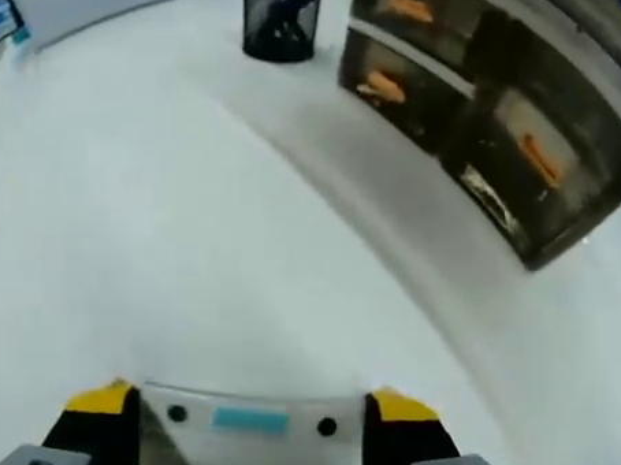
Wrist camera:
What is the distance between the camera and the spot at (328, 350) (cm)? Somewhere near 12.8 centimetres.
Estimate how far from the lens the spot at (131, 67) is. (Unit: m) 0.240 metres or so.
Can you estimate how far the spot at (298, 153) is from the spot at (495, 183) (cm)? About 13.9 centimetres.
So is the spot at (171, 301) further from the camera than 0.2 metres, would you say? No
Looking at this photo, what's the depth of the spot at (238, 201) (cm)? About 16.2 centimetres.
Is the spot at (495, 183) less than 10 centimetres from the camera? No
